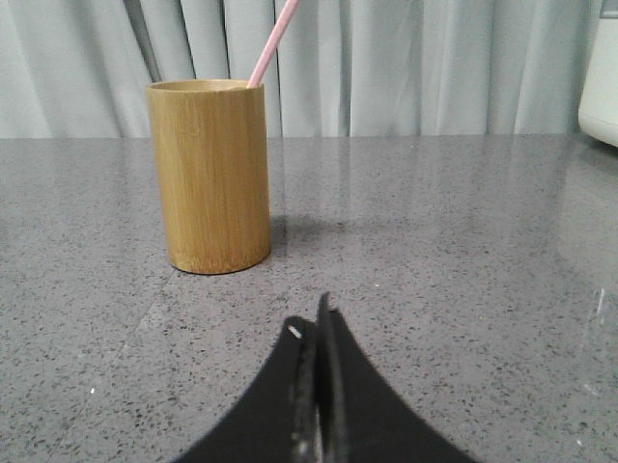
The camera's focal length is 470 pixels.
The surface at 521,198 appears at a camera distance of 47.8 cm.
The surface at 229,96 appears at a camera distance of 30.6 cm.
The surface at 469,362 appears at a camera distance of 25.1 cm.
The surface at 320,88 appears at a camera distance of 74.1 cm.
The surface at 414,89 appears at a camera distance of 71.9 cm.
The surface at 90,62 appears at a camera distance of 73.7 cm.
